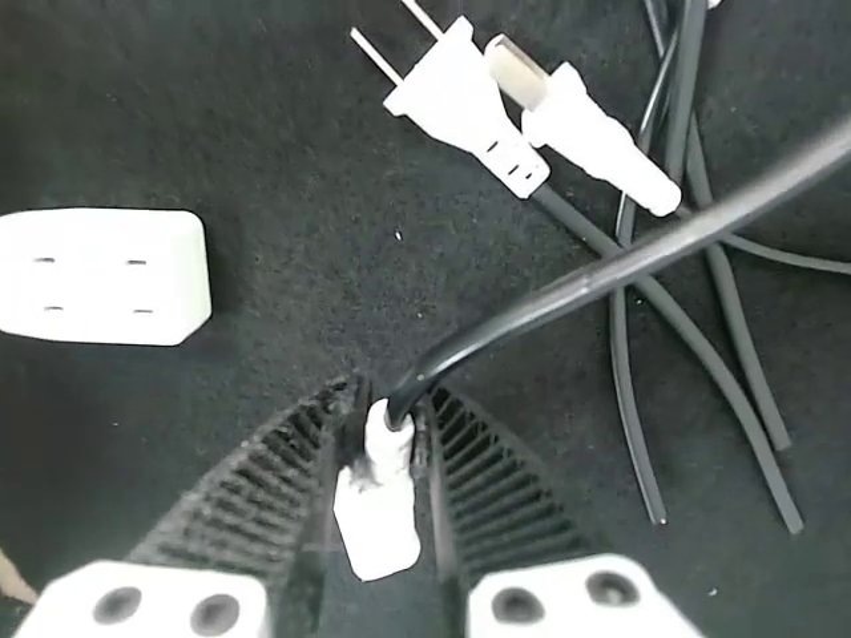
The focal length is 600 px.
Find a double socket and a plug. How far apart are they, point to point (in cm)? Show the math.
Double socket: pixel (100, 277), depth ~ 13.8 cm
Plug: pixel (375, 512), depth ~ 13.0 cm
Gap in the image plane ~ 8.1 cm
Depth gap = 13.8 - 13.0 = 0.8 cm
Straight-line distance = sqrt(gap in the image plane**2 + depth gap**2) = sqrt(8.1**2 + 0.8**2) = 8.1 cm
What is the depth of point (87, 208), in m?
0.152
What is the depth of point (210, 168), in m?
0.147
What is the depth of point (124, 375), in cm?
16.7
